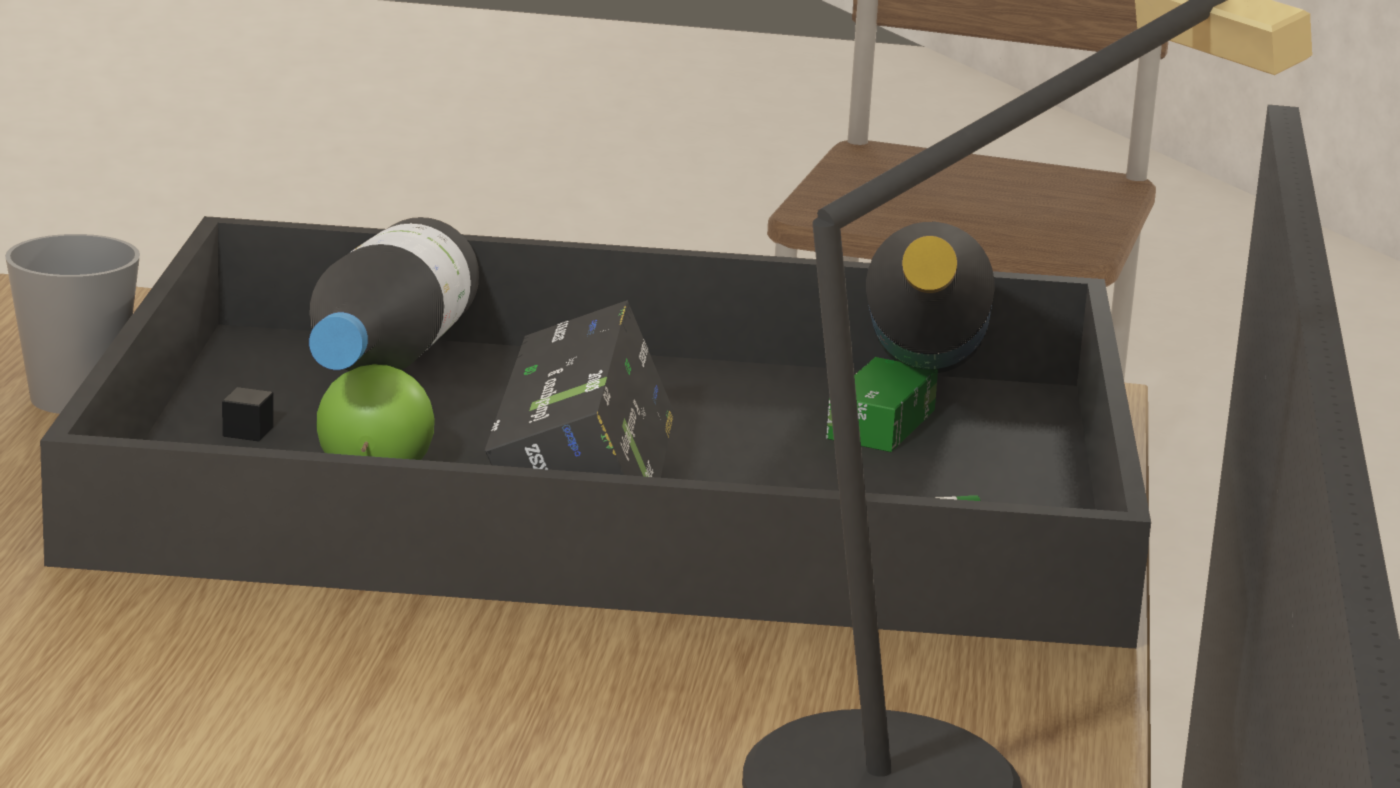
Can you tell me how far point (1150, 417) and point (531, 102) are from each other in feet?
6.000

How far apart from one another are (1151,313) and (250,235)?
9.901 feet

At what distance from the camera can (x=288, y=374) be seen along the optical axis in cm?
190.1

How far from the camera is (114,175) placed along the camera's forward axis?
5.190 metres

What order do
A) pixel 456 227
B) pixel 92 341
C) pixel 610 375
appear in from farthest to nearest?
pixel 456 227, pixel 92 341, pixel 610 375

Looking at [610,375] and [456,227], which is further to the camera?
[456,227]

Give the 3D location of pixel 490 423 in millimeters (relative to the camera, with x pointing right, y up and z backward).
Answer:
(-131, -18, -1840)

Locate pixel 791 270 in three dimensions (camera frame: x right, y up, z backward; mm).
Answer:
(60, 81, -1939)

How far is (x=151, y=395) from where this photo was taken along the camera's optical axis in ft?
5.897

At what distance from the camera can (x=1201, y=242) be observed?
16.910ft

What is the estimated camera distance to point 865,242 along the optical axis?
11.840ft

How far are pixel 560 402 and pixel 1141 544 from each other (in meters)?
0.331

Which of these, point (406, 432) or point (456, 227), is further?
point (456, 227)

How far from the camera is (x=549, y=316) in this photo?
1962mm

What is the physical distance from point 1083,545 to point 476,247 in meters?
0.544

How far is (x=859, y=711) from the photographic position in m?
1.470

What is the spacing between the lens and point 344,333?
165.0cm
